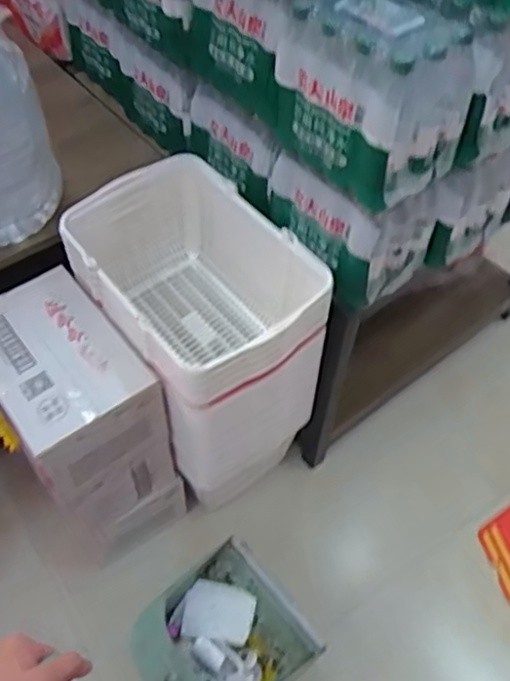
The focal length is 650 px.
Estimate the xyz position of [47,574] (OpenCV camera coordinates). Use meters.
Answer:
(-0.437, 0.491, 1.375)

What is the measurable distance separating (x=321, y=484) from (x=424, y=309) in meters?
0.495

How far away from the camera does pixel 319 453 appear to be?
4.807 ft

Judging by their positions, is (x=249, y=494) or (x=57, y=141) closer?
(x=57, y=141)

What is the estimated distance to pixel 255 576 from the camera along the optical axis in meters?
1.208

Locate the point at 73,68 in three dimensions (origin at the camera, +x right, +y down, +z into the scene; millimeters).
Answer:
(-420, -629, 1480)

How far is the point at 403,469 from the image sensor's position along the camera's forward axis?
1.462 metres

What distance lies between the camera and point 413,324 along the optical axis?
1.569 m

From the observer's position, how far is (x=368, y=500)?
1.434 meters

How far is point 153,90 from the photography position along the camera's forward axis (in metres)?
1.256

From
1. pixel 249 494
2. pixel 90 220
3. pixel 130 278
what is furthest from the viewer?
pixel 249 494

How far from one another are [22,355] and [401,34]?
2.436 feet

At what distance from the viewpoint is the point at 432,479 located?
1.464 meters

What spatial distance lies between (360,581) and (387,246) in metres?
0.732

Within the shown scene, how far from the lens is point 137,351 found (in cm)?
107.5

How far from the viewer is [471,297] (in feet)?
5.319

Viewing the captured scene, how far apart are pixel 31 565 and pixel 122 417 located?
0.557m

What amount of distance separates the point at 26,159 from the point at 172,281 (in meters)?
0.375

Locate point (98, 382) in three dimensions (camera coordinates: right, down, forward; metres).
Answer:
(-0.251, 0.068, 1.043)

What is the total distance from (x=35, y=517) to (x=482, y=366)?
1.110 metres

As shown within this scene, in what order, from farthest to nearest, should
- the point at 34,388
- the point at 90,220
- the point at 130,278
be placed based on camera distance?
the point at 130,278 > the point at 90,220 > the point at 34,388

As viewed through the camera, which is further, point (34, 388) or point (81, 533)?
point (81, 533)

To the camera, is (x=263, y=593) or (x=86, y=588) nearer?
(x=263, y=593)
